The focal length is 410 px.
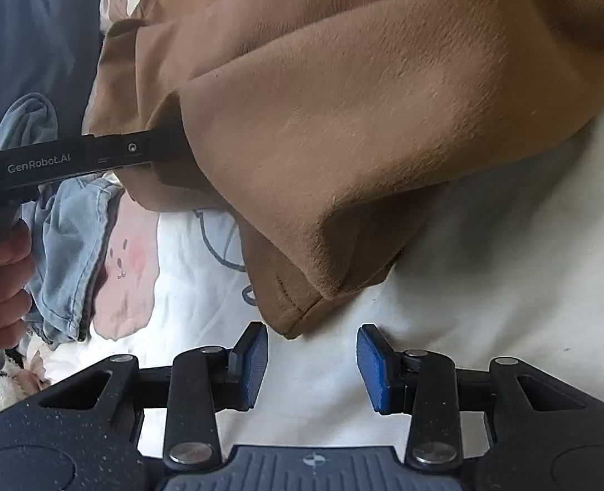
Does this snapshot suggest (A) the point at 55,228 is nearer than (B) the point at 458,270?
No

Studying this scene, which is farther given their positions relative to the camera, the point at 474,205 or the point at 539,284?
the point at 474,205

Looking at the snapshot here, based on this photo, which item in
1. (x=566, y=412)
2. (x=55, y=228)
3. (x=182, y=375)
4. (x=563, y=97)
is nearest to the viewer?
(x=566, y=412)

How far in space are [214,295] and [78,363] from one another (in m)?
0.357

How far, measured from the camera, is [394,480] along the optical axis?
0.052 meters

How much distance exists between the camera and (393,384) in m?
0.094

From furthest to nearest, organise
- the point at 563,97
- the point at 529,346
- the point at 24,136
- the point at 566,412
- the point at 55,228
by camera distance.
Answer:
the point at 24,136
the point at 55,228
the point at 529,346
the point at 563,97
the point at 566,412

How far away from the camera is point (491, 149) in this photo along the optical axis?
0.347 feet

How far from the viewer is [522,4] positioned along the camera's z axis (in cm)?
10.1

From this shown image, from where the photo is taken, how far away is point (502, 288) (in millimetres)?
140

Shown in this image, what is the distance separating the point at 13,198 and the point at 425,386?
229 mm

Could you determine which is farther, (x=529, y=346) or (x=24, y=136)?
(x=24, y=136)

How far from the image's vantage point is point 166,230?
33.4cm

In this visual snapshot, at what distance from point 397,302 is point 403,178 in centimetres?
7.3

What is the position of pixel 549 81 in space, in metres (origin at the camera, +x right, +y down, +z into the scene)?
(0.075, -0.050, 0.103)

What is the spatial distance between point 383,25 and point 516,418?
0.115 metres

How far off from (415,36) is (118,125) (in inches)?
10.69

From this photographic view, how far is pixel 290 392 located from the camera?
21.0 cm

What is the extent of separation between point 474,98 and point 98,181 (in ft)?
1.545

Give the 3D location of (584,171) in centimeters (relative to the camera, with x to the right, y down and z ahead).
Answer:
(10.0, -2.6, 12.0)

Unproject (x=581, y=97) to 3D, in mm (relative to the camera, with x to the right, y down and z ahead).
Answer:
(93, -49, 109)

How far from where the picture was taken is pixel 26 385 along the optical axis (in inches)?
24.15

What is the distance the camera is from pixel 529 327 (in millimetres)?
130
